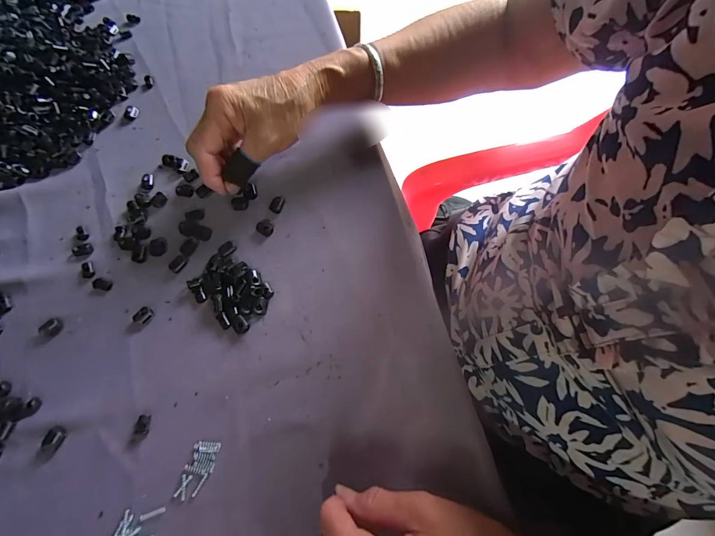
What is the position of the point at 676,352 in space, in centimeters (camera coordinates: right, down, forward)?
(16.2, 4.3, 17.1)

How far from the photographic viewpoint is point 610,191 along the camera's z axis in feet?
0.664

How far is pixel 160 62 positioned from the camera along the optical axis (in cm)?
42.1

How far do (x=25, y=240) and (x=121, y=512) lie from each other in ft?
0.869

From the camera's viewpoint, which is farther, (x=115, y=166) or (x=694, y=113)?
(x=115, y=166)

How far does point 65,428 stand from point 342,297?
23.5cm

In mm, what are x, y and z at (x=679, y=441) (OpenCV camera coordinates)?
(176, 95, 184)

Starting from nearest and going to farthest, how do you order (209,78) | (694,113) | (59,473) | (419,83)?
(694,113)
(59,473)
(419,83)
(209,78)

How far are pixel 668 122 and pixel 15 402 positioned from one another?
1.524 ft

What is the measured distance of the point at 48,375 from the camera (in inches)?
10.80

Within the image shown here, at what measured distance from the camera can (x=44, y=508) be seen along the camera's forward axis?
240mm

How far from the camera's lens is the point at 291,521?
233 millimetres

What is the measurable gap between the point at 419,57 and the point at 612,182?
0.202 metres

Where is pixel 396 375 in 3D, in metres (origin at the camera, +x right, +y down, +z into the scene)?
(0.032, 0.088, 0.273)

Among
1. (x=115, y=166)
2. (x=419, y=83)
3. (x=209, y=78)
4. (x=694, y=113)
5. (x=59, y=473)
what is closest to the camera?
(x=694, y=113)

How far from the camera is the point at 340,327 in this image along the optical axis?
0.286 m

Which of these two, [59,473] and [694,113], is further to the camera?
[59,473]

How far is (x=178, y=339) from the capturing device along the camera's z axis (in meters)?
0.285

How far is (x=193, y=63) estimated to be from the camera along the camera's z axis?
42.1 centimetres

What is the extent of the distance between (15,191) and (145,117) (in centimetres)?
14.8

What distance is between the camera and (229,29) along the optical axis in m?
0.434

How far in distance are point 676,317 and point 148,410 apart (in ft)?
1.154

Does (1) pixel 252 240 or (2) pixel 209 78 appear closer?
(1) pixel 252 240
